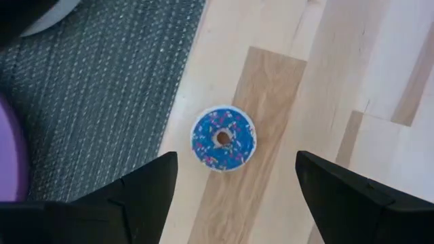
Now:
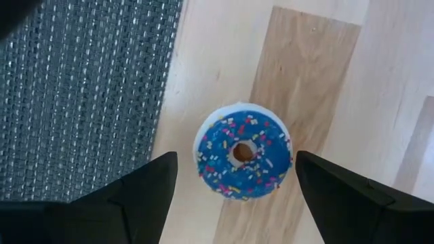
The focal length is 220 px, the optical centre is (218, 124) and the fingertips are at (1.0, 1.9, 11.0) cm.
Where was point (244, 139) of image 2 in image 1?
[224, 127]
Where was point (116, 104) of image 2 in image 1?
[143, 101]
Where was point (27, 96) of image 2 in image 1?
[87, 93]
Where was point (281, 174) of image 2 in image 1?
[245, 152]
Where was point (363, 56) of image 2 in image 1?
[308, 80]
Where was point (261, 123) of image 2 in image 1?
[234, 116]
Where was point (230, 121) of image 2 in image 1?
[215, 114]
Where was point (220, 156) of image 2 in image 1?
[206, 137]
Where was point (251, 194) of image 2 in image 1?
[225, 164]
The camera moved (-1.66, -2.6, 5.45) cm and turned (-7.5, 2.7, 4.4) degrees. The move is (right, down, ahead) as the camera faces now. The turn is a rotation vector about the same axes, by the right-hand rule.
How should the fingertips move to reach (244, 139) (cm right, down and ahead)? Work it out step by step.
In image 1: (224, 127)
Lens distortion: small
With the camera's turn undone = (224, 127) rotated by (7.5, -2.7, -4.4) degrees = (213, 98)
Shift in y = 98 - 139 = -41 px
Pixels from centre = 98 - 124 = -26 px
Depth = (focal length * move down - pixels from centre * move ahead) / shift = (220 * (-2.6) - (-26) * 5.45) / (-41) = (-572 - (-141.7)) / (-41) = -430.3 / (-41) = 10.5 cm
Right of the camera = (x - centre x) * depth / focal length = (244 - 218) * 10.5 / 220 = 1.2 cm
Down from the camera = (y - centre y) * depth / focal length = (139 - 124) * 10.5 / 220 = 0.7 cm
From the fingertips = (right, down, depth) - fingertips = (1.2, 0.7, 10.5) - (1.0, 1.9, 11.0) = (0.2, -1.2, -0.5) cm
Between the fingers? maybe
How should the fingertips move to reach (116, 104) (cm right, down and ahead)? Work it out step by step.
In image 1: (143, 101)
Lens distortion: small
With the camera's turn undone = (143, 101) rotated by (7.5, -2.7, -4.4) degrees = (127, 77)
Shift in y = 77 - 104 = -27 px
Pixels from centre = 77 - 124 = -47 px
Depth = (focal length * move down - pixels from centre * move ahead) / shift = (220 * (-2.6) - (-47) * 5.45) / (-27) = (-572 - (-256.15)) / (-27) = -315.85 / (-27) = 11.7 cm
Right of the camera = (x - centre x) * depth / focal length = (116 - 218) * 11.7 / 220 = -5.4 cm
Down from the camera = (y - centre y) * depth / focal length = (104 - 124) * 11.7 / 220 = -1.1 cm
From the fingertips = (right, down, depth) - fingertips = (-5.4, -1.1, 11.7) - (1.0, 1.9, 11.0) = (-6.4, -3.0, 0.7) cm
Between the fingers? no
